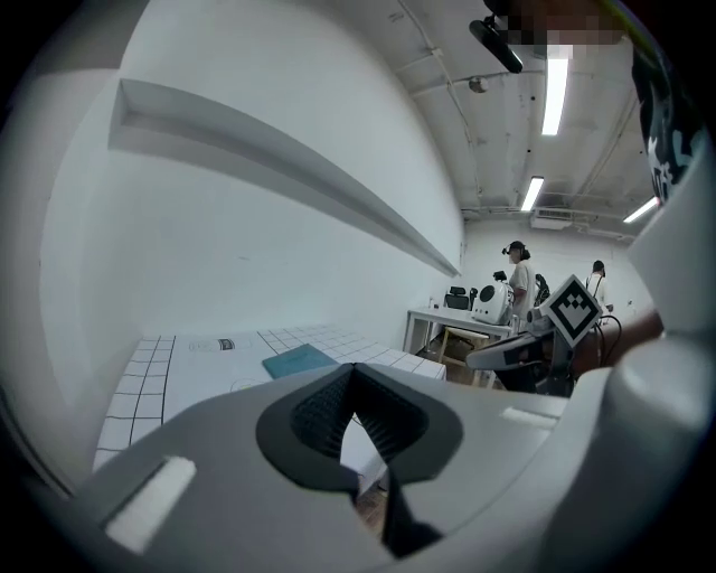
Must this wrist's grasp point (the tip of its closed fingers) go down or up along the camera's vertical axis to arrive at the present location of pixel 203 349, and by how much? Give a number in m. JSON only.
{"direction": "down", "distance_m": 0.138}

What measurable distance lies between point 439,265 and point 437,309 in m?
0.916

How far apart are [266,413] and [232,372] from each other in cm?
40.9

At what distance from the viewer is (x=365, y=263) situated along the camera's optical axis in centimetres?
110.4

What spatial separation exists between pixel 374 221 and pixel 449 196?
2267 mm

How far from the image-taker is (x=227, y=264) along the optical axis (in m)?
0.511

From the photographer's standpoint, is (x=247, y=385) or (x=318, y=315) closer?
(x=247, y=385)

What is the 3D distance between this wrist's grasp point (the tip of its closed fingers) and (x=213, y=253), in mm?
627

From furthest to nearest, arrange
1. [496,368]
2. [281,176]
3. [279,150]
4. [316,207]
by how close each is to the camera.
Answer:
[316,207], [281,176], [279,150], [496,368]

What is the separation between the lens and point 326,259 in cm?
85.3

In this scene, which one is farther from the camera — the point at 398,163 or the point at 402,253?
the point at 402,253

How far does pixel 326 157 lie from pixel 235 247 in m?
0.497

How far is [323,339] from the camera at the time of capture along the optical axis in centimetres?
65.1

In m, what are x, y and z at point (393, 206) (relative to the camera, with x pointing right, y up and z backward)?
(0.243, 0.500, -1.018)

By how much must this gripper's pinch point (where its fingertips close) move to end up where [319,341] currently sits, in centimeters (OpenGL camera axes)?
(-14.6, -16.8, -50.9)

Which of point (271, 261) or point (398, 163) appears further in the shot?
point (398, 163)

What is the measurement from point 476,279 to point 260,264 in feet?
16.684

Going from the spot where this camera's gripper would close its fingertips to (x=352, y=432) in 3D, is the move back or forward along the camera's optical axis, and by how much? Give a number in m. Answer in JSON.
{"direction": "forward", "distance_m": 0.114}

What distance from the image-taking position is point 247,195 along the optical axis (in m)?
0.525

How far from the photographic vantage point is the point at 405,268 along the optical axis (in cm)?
160.2

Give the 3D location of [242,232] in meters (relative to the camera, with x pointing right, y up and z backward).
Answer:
(-0.412, 0.189, -0.535)

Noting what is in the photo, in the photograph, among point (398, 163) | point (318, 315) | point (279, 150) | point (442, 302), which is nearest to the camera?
point (279, 150)

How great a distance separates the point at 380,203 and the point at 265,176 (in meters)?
0.645

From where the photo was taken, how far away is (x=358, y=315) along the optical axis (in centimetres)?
110.7

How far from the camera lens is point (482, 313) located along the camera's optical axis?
53.47 inches

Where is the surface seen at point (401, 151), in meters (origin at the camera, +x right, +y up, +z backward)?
(0.348, 1.013, -1.074)

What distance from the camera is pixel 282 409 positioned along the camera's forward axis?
54 mm
